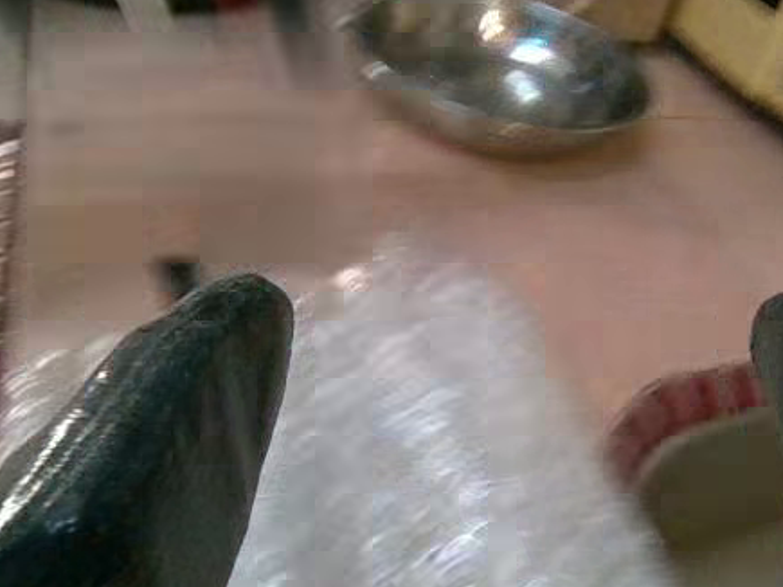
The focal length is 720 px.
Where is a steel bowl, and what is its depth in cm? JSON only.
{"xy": [510, 76], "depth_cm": 42.3}
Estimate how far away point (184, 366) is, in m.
0.071
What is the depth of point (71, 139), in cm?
30.6
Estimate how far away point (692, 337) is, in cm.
29.3
